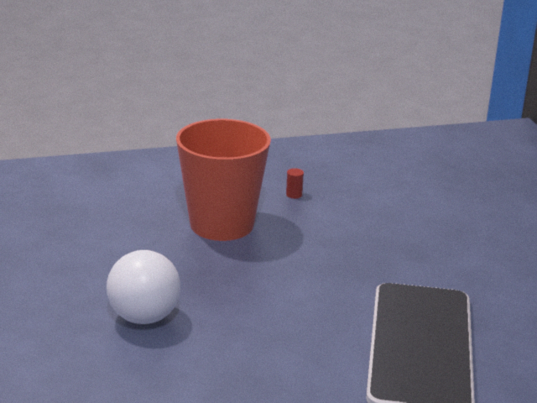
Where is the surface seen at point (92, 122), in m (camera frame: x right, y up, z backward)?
(-0.508, 0.229, -3.079)

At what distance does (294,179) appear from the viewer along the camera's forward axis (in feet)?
3.302

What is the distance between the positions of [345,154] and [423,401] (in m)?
0.408

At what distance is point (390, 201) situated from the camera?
1.018 m

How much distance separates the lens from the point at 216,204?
0.919m

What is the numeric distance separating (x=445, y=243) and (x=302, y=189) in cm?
14.9

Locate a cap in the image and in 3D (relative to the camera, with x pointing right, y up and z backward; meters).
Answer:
(294, 183), at (0.025, 0.017, -1.009)

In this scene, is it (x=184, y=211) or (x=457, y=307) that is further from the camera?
(x=184, y=211)

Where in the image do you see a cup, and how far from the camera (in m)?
(222, 180), 0.904 m

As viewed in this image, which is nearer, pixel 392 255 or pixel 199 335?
pixel 199 335

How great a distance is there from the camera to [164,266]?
2.650ft

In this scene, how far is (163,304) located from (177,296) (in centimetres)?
1.7

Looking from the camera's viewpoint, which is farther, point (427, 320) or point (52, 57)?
point (52, 57)

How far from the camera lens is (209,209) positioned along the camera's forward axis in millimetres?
924

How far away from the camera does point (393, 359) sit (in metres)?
0.786

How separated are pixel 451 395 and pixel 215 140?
1.111 ft

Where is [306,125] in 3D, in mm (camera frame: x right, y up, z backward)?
(112, 222, -3111)

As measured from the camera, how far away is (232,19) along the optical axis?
3.912 meters

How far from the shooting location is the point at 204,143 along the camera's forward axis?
96.3cm
